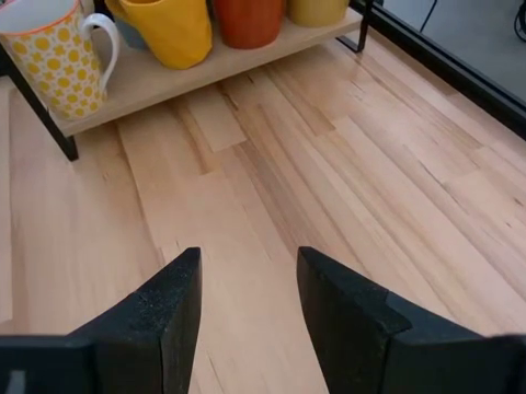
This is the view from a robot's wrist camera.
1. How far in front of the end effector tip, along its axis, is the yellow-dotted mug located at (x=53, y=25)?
9.6 in.
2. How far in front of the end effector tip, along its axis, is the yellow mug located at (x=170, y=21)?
11.8 in.
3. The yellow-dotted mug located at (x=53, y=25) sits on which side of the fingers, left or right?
Left.
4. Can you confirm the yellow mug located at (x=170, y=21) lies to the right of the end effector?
No.
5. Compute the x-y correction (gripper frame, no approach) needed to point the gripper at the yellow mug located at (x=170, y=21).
Left: 2.4 in, up: 3.8 in.
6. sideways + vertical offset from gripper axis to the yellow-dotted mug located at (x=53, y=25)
Left: 6.1 in, up: 3.5 in.
